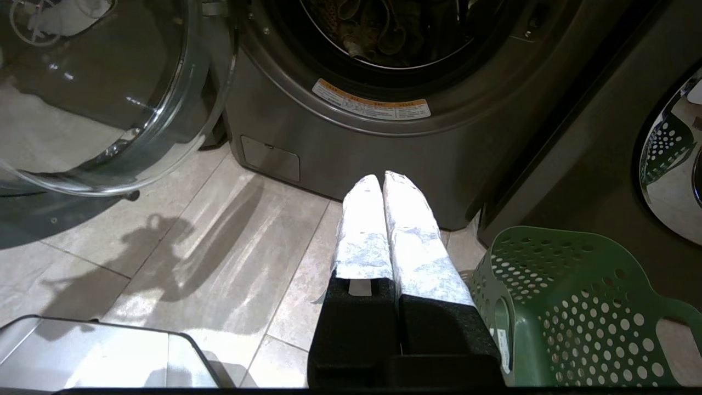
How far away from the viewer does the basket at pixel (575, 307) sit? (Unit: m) 0.736 m
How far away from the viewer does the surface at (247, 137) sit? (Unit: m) 0.917 m
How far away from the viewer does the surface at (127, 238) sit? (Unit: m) 0.897 m
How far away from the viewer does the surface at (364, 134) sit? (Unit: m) 0.756 m
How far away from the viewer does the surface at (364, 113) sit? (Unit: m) 0.735 m
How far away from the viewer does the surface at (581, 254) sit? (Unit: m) 0.656 m
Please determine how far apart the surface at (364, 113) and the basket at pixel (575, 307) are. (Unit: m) 0.600 m
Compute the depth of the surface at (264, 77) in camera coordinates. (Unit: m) 0.729 m
